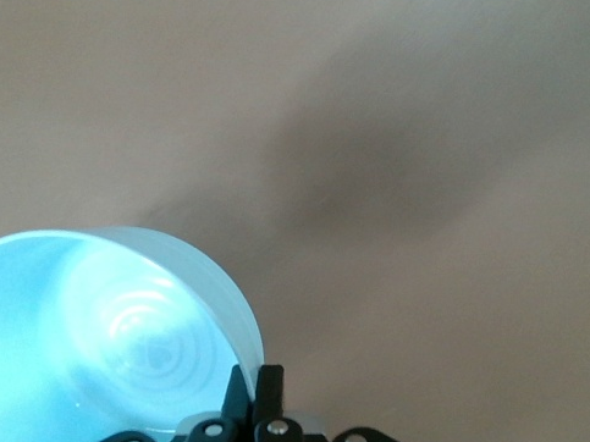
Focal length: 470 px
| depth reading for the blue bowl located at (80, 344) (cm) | 21 |
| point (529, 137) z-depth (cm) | 27 |
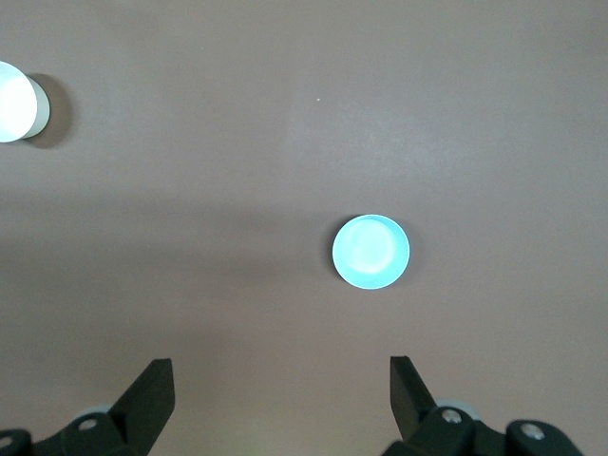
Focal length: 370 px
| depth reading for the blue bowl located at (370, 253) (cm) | 60 |
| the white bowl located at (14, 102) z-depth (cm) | 57 |
